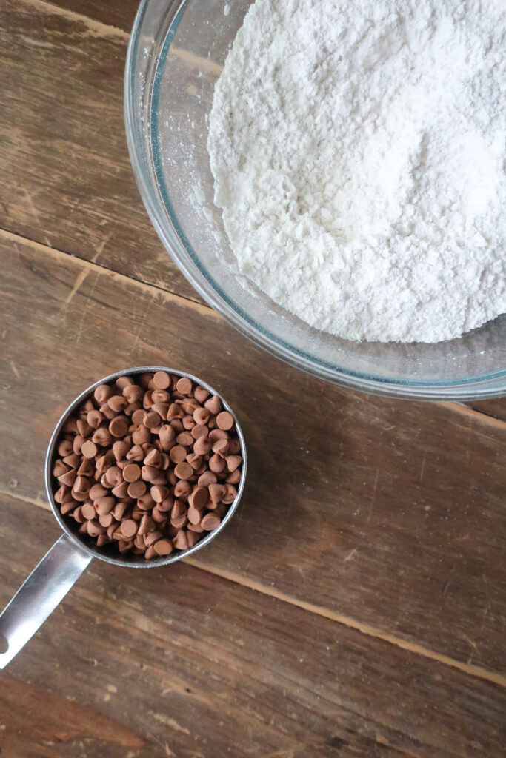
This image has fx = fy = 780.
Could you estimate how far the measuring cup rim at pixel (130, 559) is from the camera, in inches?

The depth is 12.8 inches.

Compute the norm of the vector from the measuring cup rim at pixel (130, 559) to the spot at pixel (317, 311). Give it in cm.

Approximately 12.9 centimetres.

